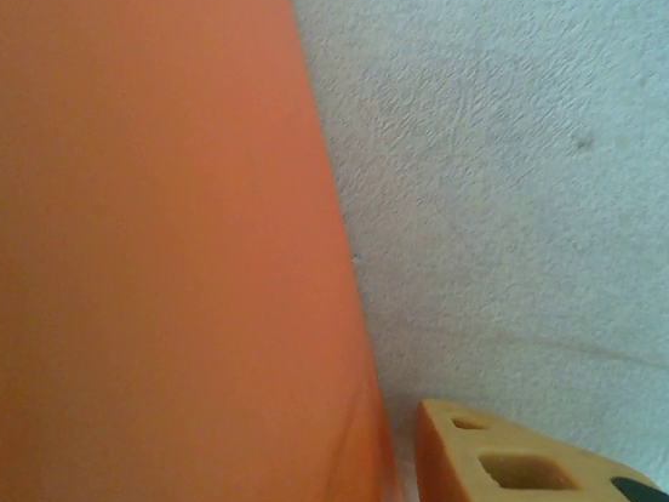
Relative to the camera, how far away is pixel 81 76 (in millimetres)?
77

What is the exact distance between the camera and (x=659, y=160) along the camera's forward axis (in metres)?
0.07

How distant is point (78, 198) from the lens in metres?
0.08

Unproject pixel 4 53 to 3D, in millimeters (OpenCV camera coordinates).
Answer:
(-54, -32, 77)

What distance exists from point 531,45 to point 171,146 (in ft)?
0.19

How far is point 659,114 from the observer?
0.07 m

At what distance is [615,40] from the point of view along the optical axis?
7.0 cm

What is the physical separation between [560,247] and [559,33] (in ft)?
0.11

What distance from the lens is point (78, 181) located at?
0.08 metres

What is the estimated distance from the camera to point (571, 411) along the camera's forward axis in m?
0.09

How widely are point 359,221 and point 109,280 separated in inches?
1.69

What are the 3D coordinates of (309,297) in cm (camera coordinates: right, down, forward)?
(-0.4, 0.8, 8.4)

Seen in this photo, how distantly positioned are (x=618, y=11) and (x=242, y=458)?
9.0cm

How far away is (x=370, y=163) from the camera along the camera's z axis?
8.3 centimetres

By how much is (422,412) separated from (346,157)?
4.8 cm

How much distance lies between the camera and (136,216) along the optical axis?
77 mm

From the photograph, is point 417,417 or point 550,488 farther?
point 417,417

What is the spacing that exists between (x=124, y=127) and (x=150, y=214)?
0.048 feet

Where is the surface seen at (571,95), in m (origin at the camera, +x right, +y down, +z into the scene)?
(0.037, -0.024, 0.073)
